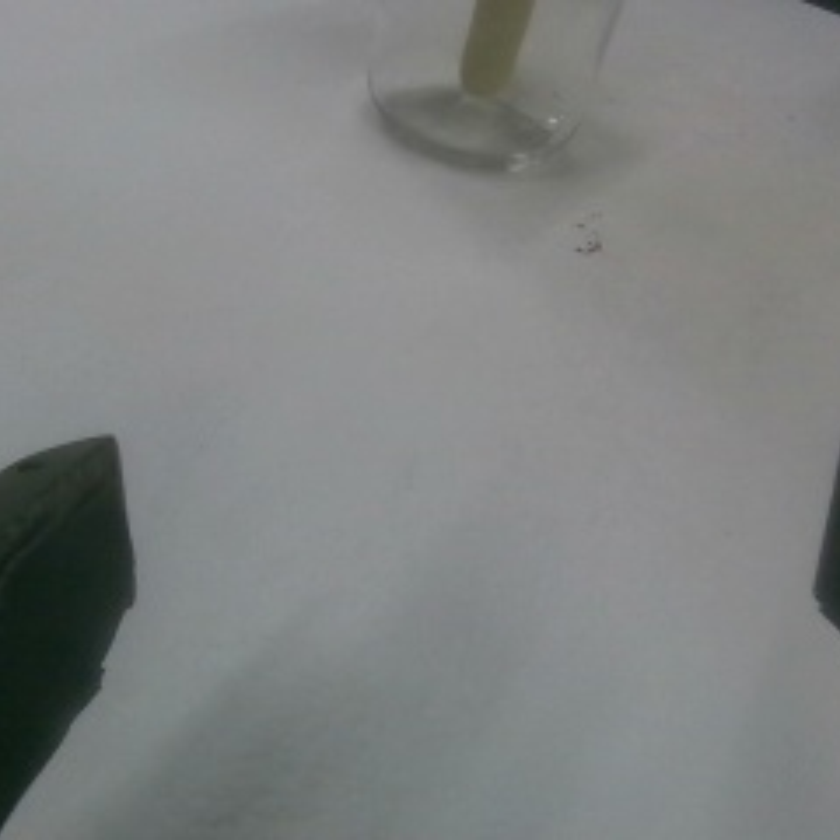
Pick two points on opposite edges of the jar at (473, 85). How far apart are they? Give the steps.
Physical span ≈ 8.0 cm
Endpoints: (372, 85), (593, 85)
Span in pixels = 593 − 372 = 221 px
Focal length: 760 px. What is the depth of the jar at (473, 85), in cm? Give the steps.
Distance from the camera = focal length × physical span / span in pixels = 760 × 8.0 / 221 = 27.5 cm
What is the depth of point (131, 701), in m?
0.13
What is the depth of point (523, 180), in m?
0.29
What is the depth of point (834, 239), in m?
0.30
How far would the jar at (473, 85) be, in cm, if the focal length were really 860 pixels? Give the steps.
Distance from the camera = focal length × physical span / span in pixels = 860 × 8.0 / 221 = 31.1 cm
